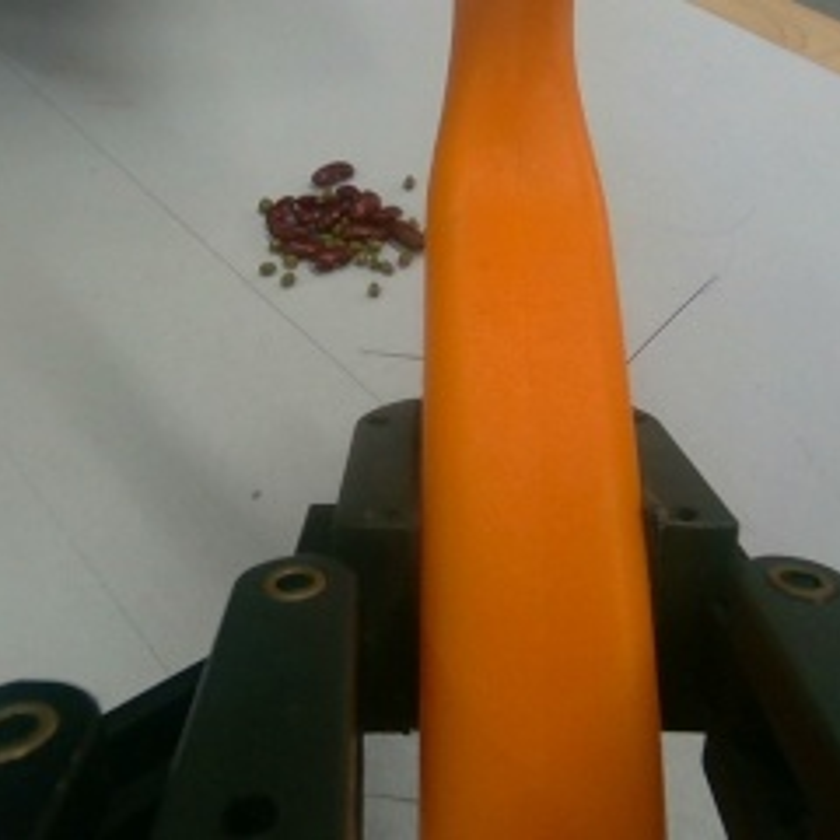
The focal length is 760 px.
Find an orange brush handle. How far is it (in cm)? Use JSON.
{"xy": [540, 719], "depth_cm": 6.8}
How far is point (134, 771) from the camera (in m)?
0.064
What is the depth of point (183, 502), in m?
0.209
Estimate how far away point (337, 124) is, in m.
0.316
